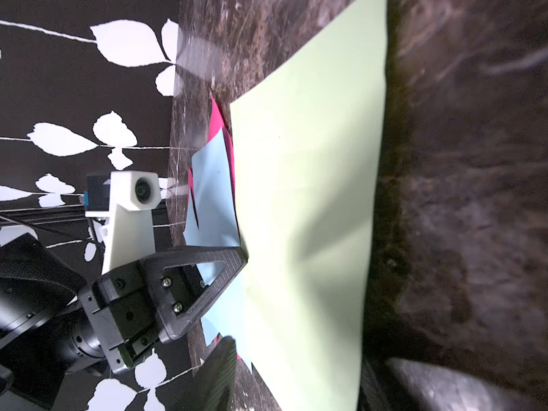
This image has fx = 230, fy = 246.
<question>If the end effector should aim straight at the pale green sheet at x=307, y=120, what in-plane move is needed (cm)?</question>
<answer>Right by 0.7 centimeters and up by 7.5 centimeters</answer>
<question>how far do I still have to push forward to be even with the pale green sheet
(in cm)</question>
<answer>About 5.2 centimeters</answer>
